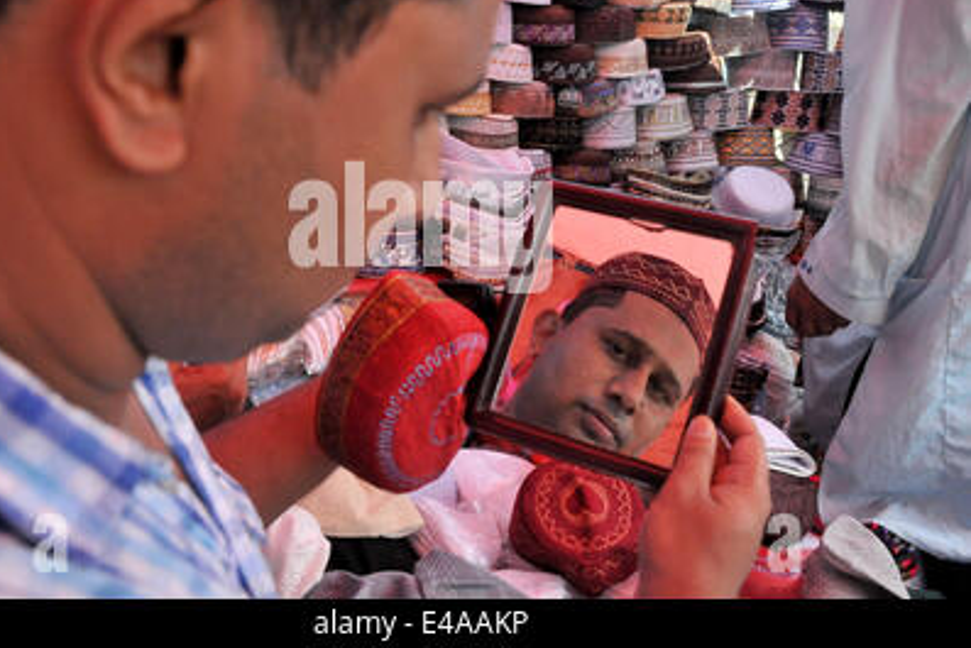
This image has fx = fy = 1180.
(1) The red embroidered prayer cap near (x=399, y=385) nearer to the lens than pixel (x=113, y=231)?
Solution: no
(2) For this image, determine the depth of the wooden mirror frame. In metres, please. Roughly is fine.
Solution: 0.81 m
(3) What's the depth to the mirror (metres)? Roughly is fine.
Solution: 0.86 m
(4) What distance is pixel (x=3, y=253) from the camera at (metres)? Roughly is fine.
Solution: 0.51 m
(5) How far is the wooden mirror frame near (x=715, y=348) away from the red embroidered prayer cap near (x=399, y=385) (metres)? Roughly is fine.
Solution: 0.22 m
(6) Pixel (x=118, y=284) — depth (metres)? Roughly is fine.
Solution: 0.53 m
